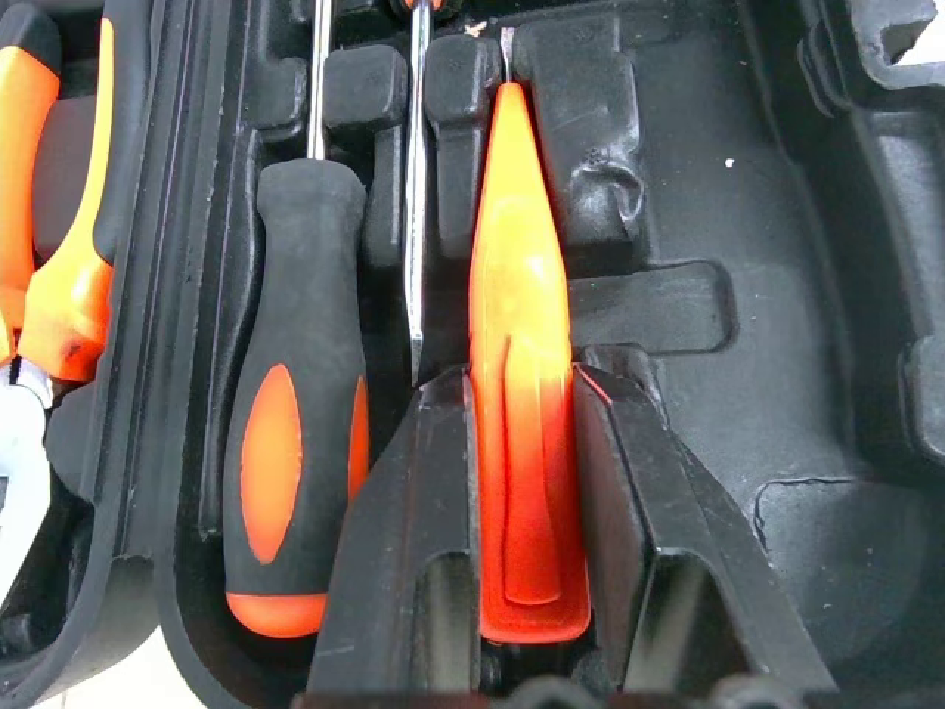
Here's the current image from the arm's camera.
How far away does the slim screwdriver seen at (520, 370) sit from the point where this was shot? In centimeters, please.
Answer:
roughly 9.1 centimeters
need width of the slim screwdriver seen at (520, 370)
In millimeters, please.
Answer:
roughly 16 millimeters
